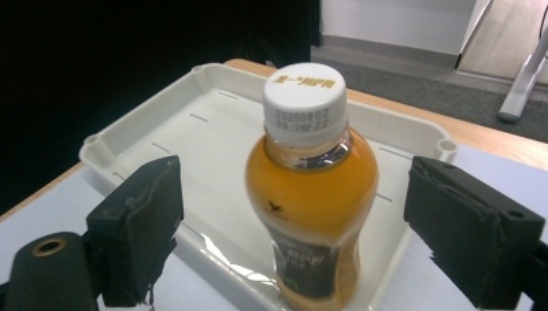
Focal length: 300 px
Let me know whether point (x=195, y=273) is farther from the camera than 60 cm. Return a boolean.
false
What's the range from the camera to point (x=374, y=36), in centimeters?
158.4 cm
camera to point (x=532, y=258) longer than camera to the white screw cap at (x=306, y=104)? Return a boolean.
false
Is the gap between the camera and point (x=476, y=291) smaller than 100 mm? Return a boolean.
true
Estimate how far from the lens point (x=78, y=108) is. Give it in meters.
0.986 m
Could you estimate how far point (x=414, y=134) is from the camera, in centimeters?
27.9 cm
